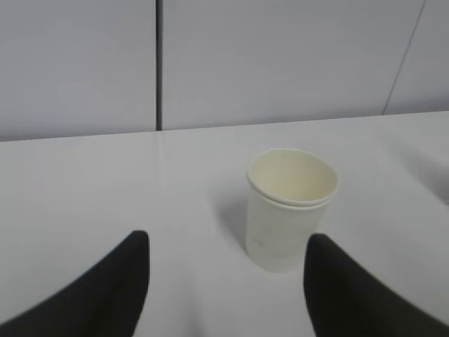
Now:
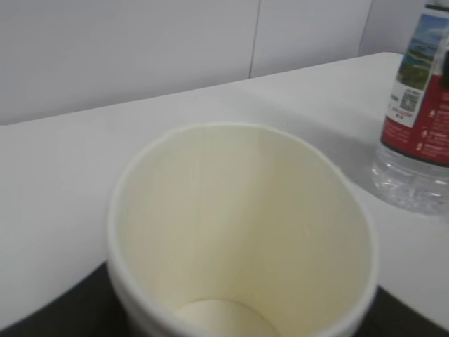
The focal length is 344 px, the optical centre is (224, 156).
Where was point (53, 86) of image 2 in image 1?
[253, 108]
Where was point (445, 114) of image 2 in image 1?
out of view
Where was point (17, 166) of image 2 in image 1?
[236, 152]
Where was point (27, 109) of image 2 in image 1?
[238, 119]
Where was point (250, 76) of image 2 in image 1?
[384, 112]
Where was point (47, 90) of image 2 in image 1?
[250, 110]
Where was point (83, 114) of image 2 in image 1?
[266, 126]
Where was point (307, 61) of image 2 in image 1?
[442, 104]
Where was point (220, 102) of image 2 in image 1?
[354, 132]
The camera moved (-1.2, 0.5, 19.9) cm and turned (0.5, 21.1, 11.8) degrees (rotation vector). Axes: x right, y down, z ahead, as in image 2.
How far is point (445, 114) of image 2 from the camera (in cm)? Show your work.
Match in image 1: out of view, so can't triangulate
Depth by eye ≈ 21.6 cm
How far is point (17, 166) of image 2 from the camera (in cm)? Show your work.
Match in image 1: (236, 152)
Lens distortion: small
With the camera's turn undone = (236, 152) rotated by (-0.5, -21.1, -11.8) degrees = (105, 166)
Shift in x = 105 - 17 = 88 px
Pixels from centre = 105 - 224 = -119 px
Depth = (focal length × move right - pixels from centre × move ahead) / shift = (344 × (-1.2) - (-119) × 19.9) / 88 = (-412.8 - (-2368.1)) / 88 = 1955.3 / 88 = 22.2 cm
